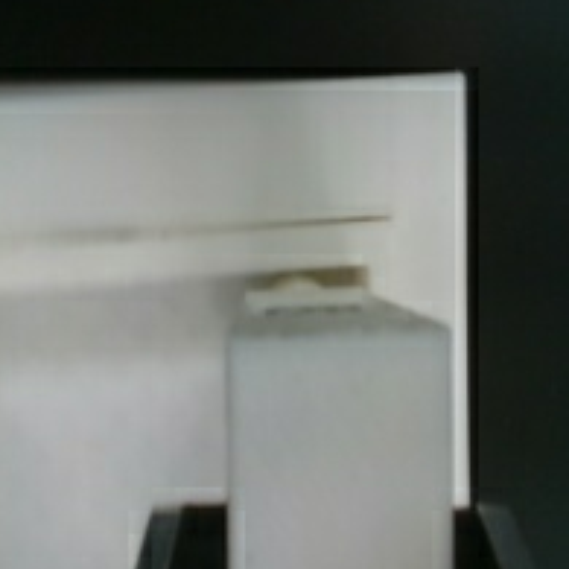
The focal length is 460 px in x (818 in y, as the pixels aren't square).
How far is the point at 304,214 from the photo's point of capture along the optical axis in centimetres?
12.4

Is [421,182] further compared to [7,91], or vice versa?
[7,91]

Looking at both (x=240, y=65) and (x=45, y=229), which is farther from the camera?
(x=240, y=65)

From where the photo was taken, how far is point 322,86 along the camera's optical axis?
0.122 metres

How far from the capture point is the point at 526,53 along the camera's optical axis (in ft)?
0.499

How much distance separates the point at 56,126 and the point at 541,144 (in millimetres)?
148

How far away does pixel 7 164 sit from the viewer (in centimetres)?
12.2

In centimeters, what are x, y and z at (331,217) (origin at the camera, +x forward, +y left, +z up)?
(12.4, -1.3, 1.0)

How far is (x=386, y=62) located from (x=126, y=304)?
9.5 centimetres

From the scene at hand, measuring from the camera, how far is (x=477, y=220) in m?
0.153

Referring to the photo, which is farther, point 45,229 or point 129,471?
point 129,471

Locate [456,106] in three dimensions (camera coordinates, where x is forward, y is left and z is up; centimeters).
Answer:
(12.3, -4.6, 2.7)

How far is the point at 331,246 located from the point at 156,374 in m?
0.065

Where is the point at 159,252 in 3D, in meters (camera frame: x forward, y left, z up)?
(0.124, 0.033, 0.005)

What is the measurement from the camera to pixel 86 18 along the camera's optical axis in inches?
5.81

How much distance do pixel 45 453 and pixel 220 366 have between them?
0.059 m

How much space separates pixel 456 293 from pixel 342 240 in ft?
0.107

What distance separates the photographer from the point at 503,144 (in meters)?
0.153

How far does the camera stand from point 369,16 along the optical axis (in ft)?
0.492

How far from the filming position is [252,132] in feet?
0.402

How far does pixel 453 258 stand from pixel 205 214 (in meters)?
0.068
